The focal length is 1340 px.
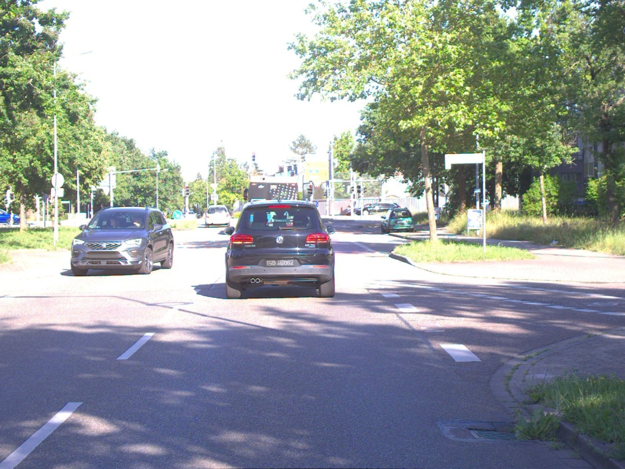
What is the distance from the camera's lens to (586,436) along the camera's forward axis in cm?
867

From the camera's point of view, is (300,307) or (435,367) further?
(300,307)

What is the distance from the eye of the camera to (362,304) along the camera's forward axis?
21385mm

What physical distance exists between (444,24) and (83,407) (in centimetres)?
3200

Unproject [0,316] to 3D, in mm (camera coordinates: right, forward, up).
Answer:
(-4675, 20025, -1224)

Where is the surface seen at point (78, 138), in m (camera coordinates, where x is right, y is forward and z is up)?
(-11.34, 64.75, 4.61)

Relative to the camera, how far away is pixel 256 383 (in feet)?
39.2

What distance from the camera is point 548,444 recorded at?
8991 millimetres

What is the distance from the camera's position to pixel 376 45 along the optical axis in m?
40.1

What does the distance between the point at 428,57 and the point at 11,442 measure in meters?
31.0

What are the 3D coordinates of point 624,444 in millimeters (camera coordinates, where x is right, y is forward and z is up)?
(1912, 8228, -1278)

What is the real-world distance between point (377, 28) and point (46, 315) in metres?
24.7

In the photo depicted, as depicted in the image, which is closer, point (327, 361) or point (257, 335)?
point (327, 361)

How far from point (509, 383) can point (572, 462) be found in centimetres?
372

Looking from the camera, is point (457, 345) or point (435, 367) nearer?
point (435, 367)

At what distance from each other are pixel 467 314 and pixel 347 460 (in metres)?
11.0

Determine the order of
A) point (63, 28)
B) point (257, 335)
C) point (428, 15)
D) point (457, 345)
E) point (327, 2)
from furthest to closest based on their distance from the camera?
point (63, 28) > point (327, 2) > point (428, 15) > point (257, 335) > point (457, 345)

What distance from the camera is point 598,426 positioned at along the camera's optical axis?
343 inches

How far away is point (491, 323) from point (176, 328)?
4.14 m

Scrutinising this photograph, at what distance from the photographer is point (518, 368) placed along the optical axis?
13.1m

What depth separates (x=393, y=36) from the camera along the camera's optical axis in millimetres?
39695

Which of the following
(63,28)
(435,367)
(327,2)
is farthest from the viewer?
(63,28)

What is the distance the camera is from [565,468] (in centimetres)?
818
